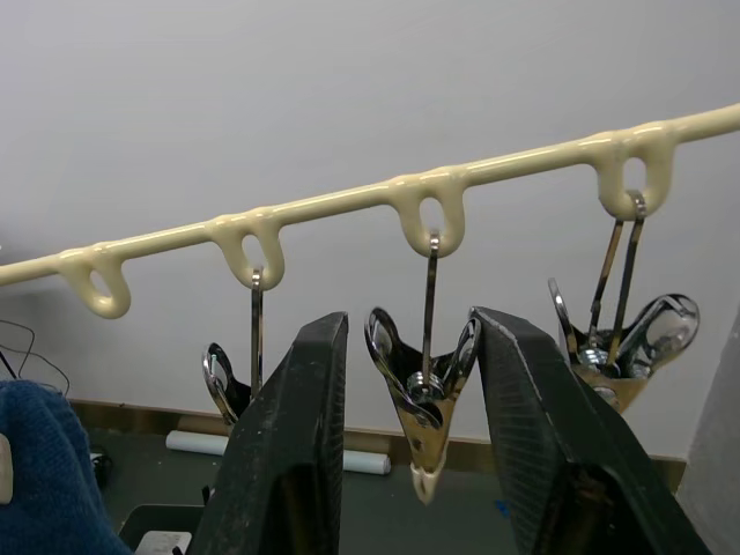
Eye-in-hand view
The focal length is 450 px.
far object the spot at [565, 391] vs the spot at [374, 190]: the spot at [374, 190]
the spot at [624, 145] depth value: 0.124 m
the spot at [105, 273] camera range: 0.150 m
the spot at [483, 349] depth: 0.099 m
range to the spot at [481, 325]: 0.101 m
